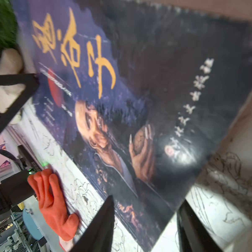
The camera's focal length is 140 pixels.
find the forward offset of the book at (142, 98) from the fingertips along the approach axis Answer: Roughly 0.9 cm ahead of the tips.
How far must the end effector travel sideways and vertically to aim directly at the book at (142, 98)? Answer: 0.1 cm right and 6.5 cm up, roughly.
